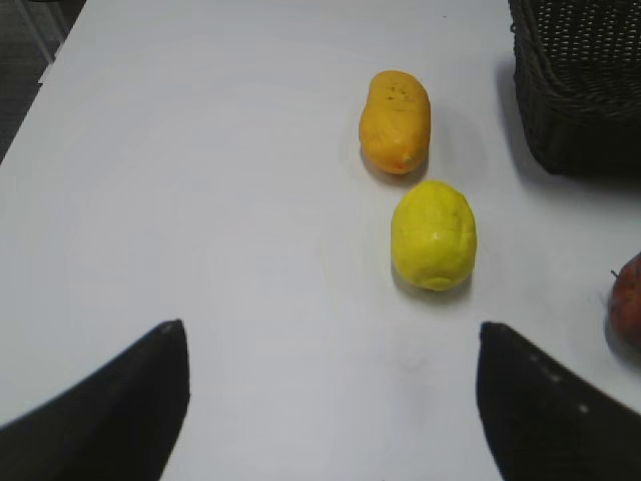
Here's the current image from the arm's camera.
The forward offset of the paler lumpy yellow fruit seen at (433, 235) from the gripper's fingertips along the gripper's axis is 0.170 m.
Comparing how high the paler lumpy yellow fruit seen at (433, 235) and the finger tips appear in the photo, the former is higher.
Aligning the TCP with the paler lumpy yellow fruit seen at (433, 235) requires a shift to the right.
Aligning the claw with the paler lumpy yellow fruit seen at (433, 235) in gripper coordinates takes 0.062 m to the right and 0.034 m down.
